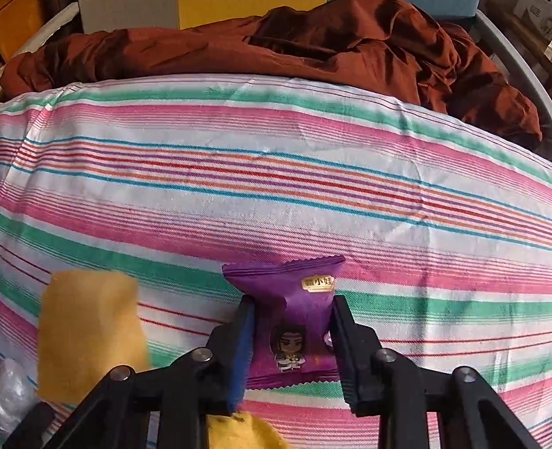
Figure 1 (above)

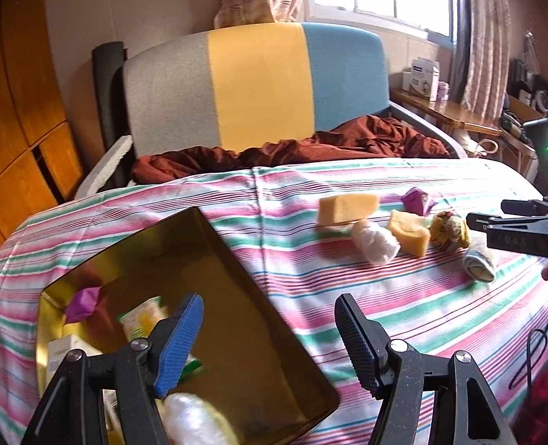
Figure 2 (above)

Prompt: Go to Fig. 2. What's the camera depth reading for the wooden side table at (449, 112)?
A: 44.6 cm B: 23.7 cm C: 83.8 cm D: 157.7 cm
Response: C: 83.8 cm

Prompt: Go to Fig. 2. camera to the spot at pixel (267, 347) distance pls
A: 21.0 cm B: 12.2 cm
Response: A: 21.0 cm

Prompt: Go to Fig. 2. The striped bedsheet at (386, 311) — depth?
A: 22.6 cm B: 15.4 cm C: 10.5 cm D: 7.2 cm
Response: A: 22.6 cm

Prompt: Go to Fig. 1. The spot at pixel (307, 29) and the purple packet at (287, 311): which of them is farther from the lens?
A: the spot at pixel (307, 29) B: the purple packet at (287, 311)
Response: A: the spot at pixel (307, 29)

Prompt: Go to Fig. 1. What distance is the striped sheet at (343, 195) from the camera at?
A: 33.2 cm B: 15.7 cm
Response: B: 15.7 cm

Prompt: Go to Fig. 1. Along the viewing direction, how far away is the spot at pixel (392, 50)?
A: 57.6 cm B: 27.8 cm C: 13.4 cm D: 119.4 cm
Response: B: 27.8 cm

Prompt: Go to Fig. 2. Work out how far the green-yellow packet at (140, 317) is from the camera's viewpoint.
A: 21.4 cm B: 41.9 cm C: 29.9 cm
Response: A: 21.4 cm

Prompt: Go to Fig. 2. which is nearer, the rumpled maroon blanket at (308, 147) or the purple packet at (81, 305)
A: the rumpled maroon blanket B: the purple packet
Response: B: the purple packet

